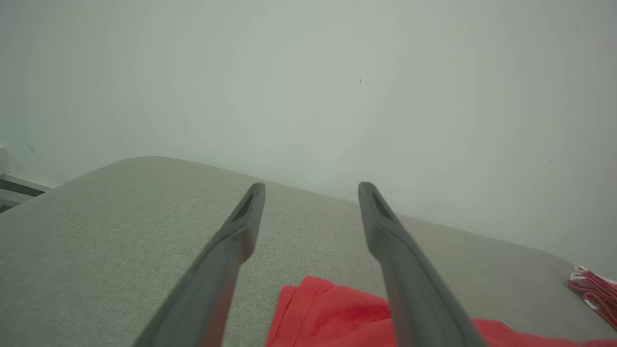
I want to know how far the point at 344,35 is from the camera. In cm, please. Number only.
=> 49.7
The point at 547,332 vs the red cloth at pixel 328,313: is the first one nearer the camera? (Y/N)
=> N
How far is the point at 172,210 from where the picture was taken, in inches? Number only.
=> 12.2
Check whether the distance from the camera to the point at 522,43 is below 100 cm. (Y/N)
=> Y
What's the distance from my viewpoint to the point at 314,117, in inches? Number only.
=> 22.4
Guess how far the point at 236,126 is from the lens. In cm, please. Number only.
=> 58.3
